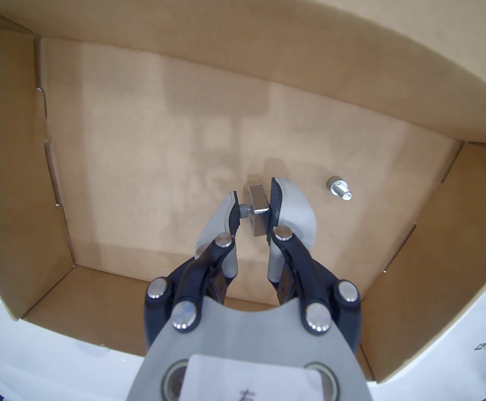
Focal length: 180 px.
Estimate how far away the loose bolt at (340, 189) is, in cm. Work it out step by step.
Real span ≈ 2.0 cm
Opposite edges: (328, 180), (351, 197)
Span in pixels = √((351 - 328)² + (197 - 180)²) = 29 px
Depth = focal length · real span / span in pixels = 180 · 2.0 / 29 = 12.4 cm
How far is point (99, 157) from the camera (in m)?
0.128
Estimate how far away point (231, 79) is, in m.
0.110
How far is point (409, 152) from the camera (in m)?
0.128
